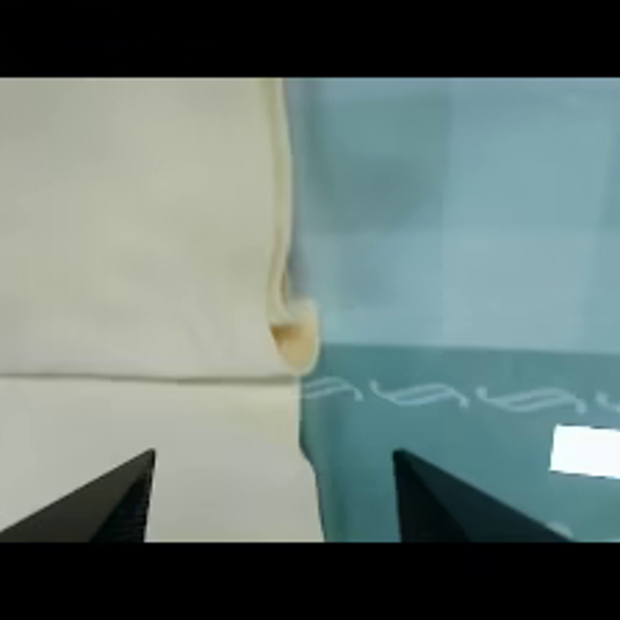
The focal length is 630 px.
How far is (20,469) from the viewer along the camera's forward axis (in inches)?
12.84

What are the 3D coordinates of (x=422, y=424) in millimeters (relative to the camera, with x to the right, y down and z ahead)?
(59, 31, 244)

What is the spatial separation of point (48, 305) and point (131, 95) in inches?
3.92

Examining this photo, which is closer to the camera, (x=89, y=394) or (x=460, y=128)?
(x=460, y=128)

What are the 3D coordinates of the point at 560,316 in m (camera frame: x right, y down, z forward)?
(0.095, -0.009, 0.207)

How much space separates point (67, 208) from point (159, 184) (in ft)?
0.132

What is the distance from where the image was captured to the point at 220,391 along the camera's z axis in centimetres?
26.3

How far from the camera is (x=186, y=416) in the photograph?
27.6 cm

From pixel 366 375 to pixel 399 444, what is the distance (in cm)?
3.4

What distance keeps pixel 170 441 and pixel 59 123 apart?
141 millimetres

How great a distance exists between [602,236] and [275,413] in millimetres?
135

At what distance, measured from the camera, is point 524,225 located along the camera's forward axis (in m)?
0.193

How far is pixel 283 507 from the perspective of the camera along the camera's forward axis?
0.290 metres

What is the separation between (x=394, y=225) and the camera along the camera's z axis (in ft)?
0.672

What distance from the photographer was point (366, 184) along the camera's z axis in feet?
0.654

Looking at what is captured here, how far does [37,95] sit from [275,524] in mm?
203

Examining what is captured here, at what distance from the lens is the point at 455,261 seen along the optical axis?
0.206 meters

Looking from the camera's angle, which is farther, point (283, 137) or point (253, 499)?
point (253, 499)

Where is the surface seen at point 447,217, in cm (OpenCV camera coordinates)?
(5.6, -4.0, 19.8)

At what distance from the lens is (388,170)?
195 mm

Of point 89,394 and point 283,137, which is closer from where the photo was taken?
point 283,137
